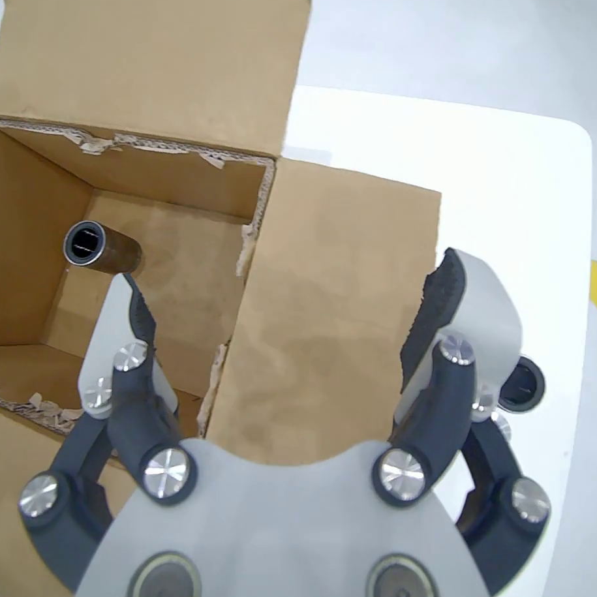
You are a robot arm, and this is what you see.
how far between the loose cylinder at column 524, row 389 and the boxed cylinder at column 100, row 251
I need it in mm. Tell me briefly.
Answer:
Best guess: 436 millimeters.
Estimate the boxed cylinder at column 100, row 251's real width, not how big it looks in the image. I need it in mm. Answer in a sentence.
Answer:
I'd say 48 millimeters.
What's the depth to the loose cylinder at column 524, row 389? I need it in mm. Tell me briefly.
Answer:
About 265 millimeters.
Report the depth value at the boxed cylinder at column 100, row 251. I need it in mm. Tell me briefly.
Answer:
Looks like 323 millimeters.
